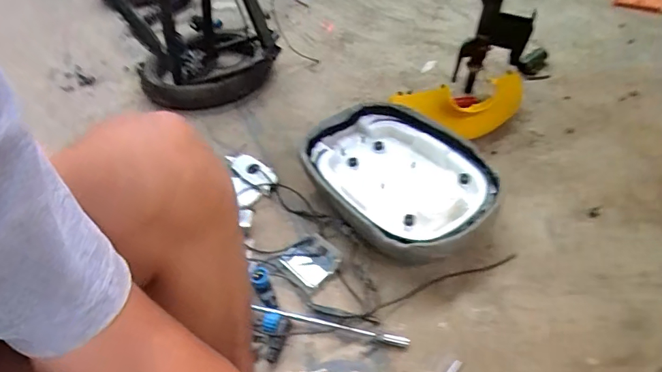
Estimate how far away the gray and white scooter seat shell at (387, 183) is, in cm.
82.9
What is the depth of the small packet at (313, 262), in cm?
77.5
